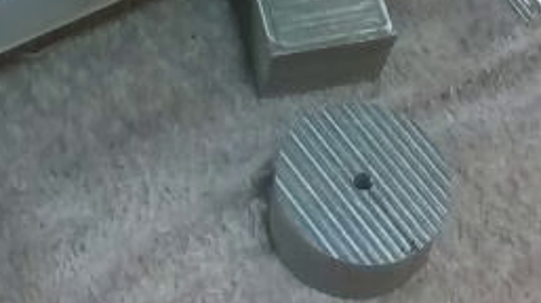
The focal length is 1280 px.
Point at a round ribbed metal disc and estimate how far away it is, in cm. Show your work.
Location: (361, 196)
Edge pixels: (320, 290), (391, 114)
Size in the image = √((391 - 320)² + (290 - 114)²) = 190 px
Physical size ≈ 5.4 cm
Depth = focal length × physical size / size in the image = 1280 × 5.4 / 190 = 36.4 cm
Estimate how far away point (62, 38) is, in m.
0.409
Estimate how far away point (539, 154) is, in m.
0.394
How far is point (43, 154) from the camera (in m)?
0.388
